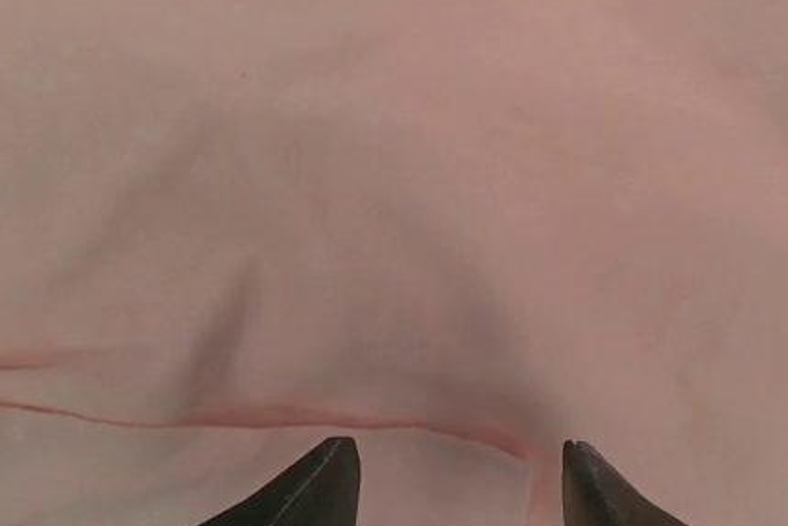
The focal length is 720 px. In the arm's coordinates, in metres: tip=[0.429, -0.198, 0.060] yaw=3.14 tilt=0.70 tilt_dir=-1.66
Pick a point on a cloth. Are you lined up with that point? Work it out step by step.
Cloth: pixel (683, 179)
Going straight down, the gripper lands at: (450, 398)
Offset right in the picture ≈ 0.064 m
Offset up in the picture ≈ 0.060 m
Picture right, in the arm's axes = (cos(yaw), sin(yaw)) = (cos(3.14), sin(3.14)) = (-1.000, 0.002)
Picture up, in the arm's axes = (-sin(yaw), cos(yaw)) = (-0.002, -1.000)
Move = offset right × picture right + offset up × picture up = 0.064 × (-1.000, 0.002) + 0.060 × (-0.002, -1.000) = (-0.064, -0.060) m
Goal = tip + move = (0.429, -0.198) + (-0.064, -0.060) = (0.365, -0.258) m
Distance to move = √((-0.064)² + (-0.060)²) = 0.088 m
Lined up (within 0.02 m)? 0.088 ≥ 0.02, so no
